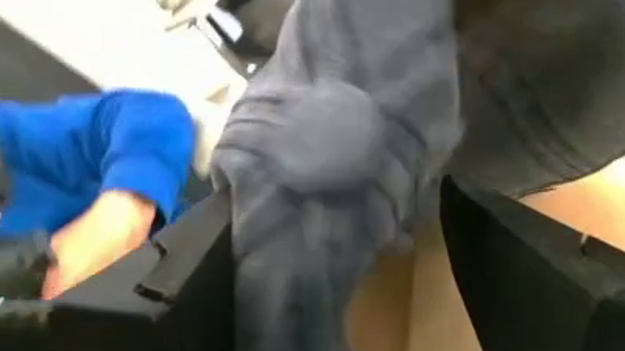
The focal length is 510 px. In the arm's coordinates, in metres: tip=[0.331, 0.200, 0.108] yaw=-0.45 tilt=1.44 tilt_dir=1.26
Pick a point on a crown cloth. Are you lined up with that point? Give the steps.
Crown cloth: pixel (317, 214)
Spot straight below the gripper: (354, 192)
Offset right in the image ≈ 0.005 m, ignoring height (the point only appears left of the landing spot because of the viewpoint)
Offset up in the image ≈ -0.022 m
Image right, in the arm's axes = (cos(yaw), sin(yaw)) = (cos(-0.45), sin(-0.45)) = (0.900, -0.435)
Image up, in the arm's axes = (-sin(yaw), cos(yaw)) = (0.435, 0.900)
Move = offset right × image right + offset up × image up = 0.005 × (0.900, -0.435) + (-0.022) × (0.435, 0.900) = (-0.005, -0.022) m
New position = tip + move = (0.331, 0.200) + (-0.005, -0.022) = (0.326, 0.178) m
Distance to move = √((-0.005)² + (-0.022)²) = 0.023 m
Lined up (within 0.02 m)? 0.023 ≥ 0.02, so no
